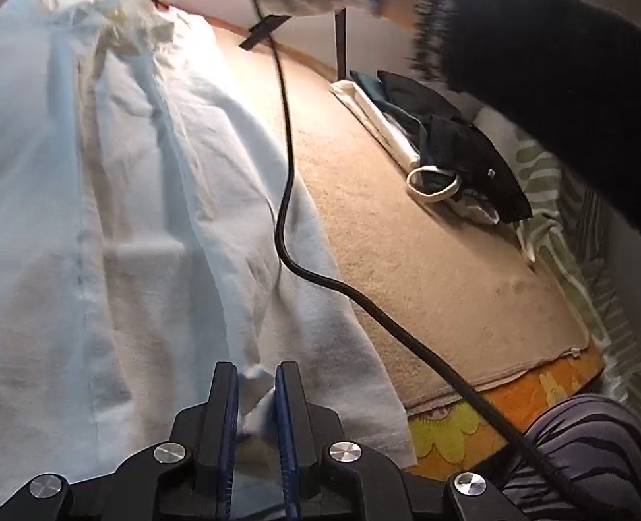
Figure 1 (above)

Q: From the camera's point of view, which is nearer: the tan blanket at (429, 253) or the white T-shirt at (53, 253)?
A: the white T-shirt
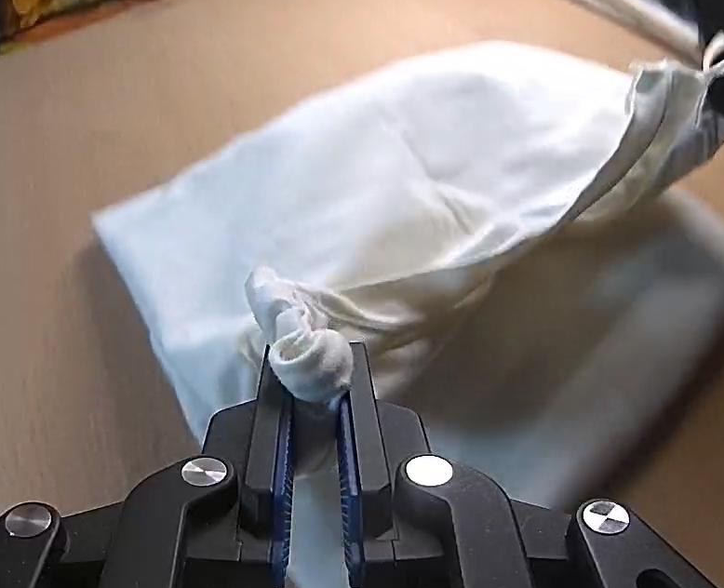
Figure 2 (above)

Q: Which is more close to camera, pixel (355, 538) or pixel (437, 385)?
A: pixel (355, 538)
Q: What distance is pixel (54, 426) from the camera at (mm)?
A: 170 mm
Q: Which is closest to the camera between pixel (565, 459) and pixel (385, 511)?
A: pixel (385, 511)
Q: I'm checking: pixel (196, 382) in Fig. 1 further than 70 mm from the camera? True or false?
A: true
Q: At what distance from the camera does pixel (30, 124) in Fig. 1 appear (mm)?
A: 167 mm
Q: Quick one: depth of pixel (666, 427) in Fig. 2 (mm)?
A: 193 mm
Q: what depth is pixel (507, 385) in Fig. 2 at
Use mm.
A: 184 mm
